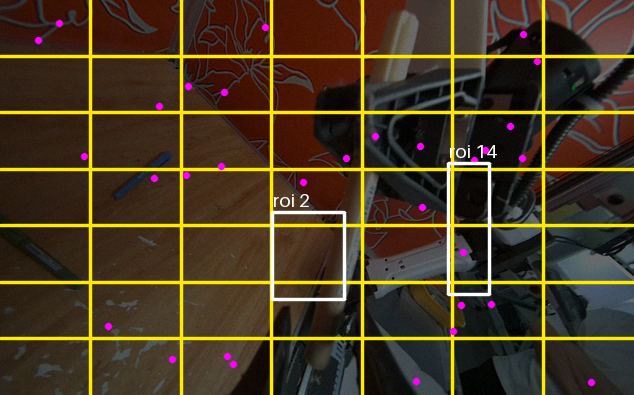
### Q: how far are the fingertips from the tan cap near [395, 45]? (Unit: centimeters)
10 centimeters

